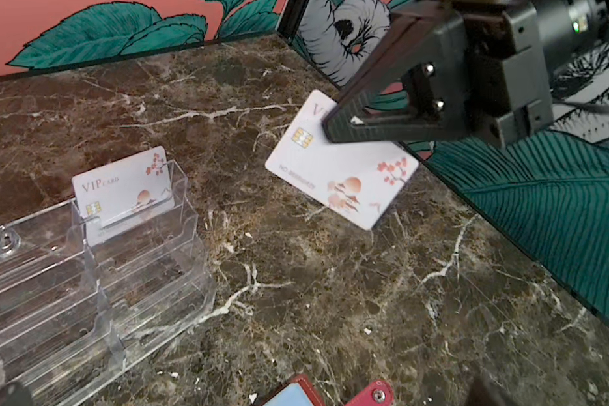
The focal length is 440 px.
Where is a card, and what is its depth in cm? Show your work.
Location: (354, 176)
Edge pixels: (289, 126), (393, 199)
Apparent size = sqrt((393 - 289)**2 + (199 - 126)**2) = 127 px
Real size ~ 8.4 cm
Distance from the camera = focal length * real size / apparent size = 440 * 8.4 / 127 = 29.1 cm
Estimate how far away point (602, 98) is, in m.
0.59
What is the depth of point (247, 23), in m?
0.86
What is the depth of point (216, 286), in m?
0.44
